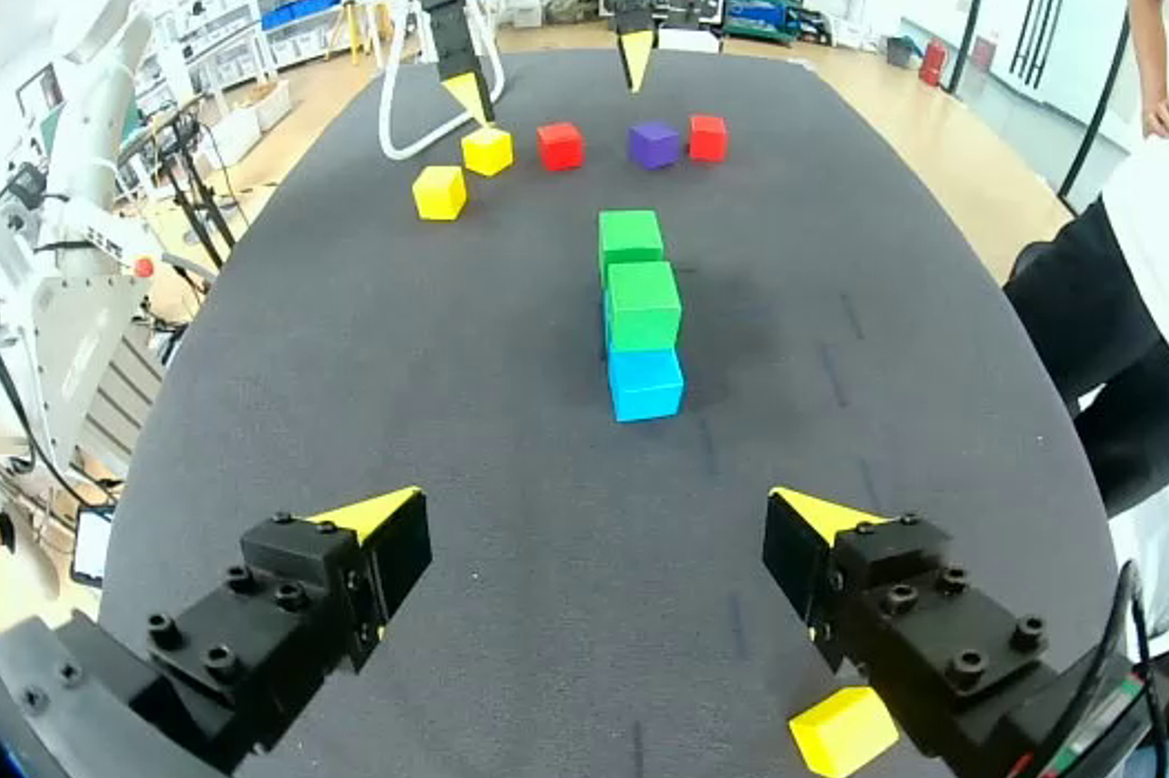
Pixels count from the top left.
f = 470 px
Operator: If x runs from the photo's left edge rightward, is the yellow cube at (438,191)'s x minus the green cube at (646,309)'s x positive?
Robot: no
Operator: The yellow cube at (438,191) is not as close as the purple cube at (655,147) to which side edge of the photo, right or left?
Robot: right
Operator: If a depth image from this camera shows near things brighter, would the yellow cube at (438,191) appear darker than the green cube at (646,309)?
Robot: yes
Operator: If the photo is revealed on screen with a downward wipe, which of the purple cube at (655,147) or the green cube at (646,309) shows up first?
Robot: the purple cube
